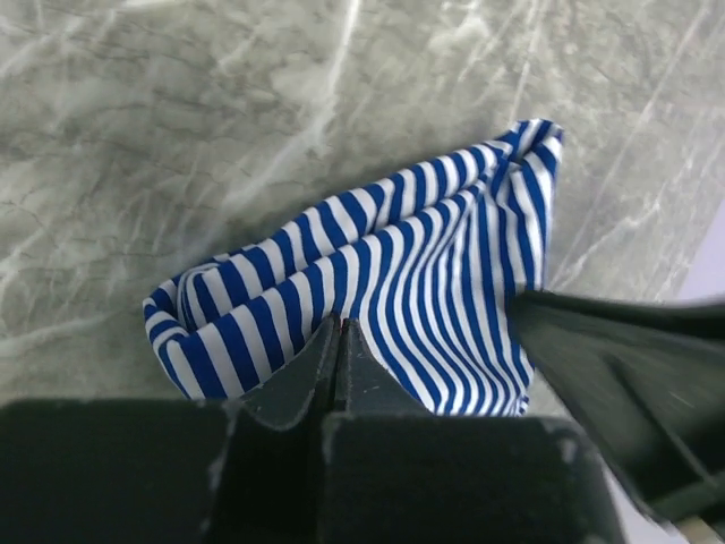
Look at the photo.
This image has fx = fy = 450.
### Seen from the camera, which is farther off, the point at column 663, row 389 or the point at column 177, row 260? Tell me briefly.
I think the point at column 663, row 389.

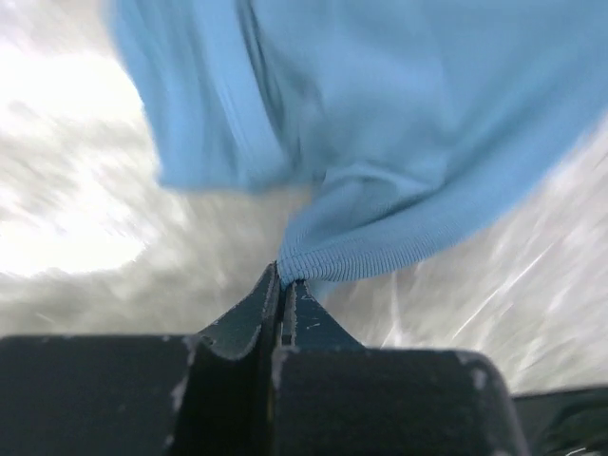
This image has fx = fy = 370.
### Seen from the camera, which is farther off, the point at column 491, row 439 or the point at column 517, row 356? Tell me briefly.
I think the point at column 517, row 356.

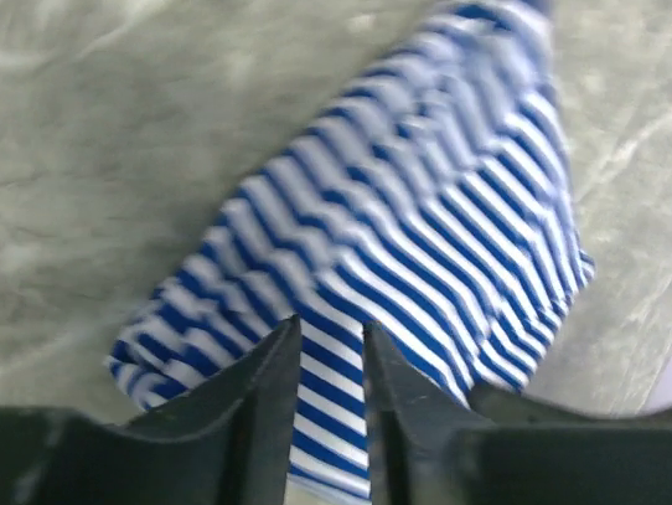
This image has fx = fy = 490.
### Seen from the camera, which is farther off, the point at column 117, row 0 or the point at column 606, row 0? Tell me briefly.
I think the point at column 606, row 0.

